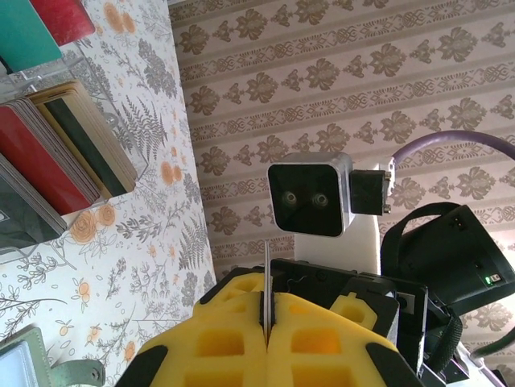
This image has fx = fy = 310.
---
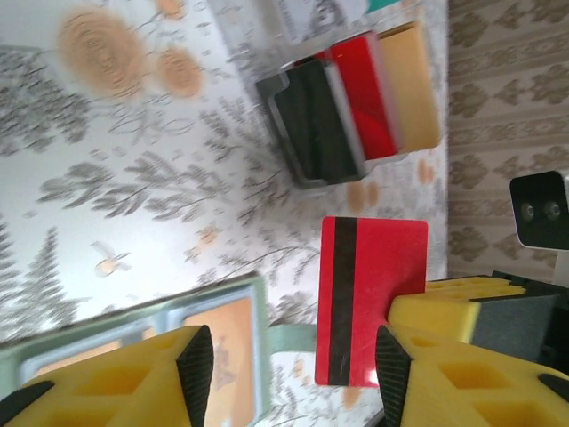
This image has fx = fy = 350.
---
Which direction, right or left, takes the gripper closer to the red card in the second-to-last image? left
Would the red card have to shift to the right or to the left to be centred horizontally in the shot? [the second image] left
